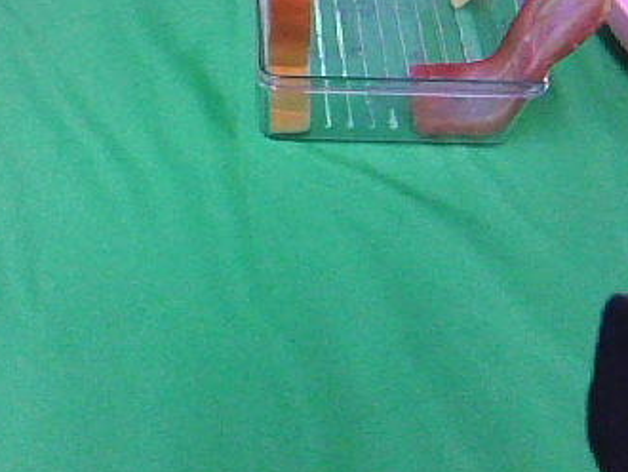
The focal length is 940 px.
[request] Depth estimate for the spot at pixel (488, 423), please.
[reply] Approx. 39.0cm.
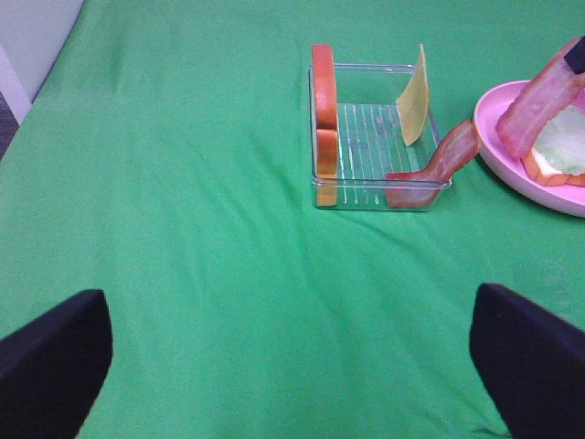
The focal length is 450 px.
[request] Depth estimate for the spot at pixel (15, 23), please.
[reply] Approx. 51.7cm.
